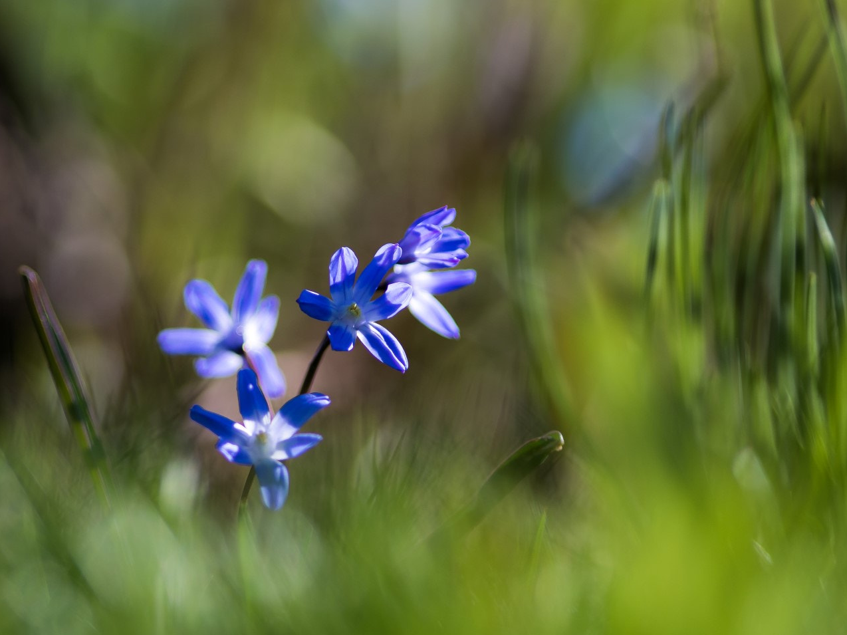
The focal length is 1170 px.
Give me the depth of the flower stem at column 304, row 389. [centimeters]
23.1cm.
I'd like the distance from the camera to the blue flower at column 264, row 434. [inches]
9.0in.
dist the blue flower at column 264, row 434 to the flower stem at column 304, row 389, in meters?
0.012m.
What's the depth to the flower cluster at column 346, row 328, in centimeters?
21.8cm.
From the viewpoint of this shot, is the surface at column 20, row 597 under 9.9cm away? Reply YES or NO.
NO.
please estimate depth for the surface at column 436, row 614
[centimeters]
20.9cm.
